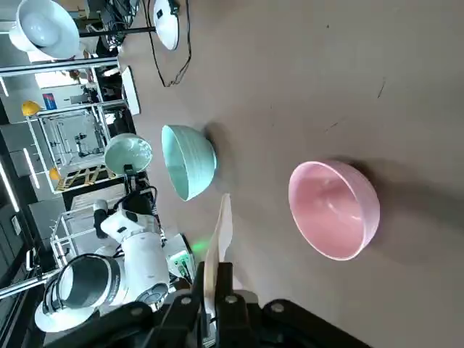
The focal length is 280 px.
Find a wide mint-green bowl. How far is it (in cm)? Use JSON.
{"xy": [189, 154], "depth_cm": 62.8}
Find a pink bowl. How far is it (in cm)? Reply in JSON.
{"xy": [332, 199], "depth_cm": 36.5}
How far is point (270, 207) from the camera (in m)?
0.542
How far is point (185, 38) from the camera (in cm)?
68.9
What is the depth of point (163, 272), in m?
0.585
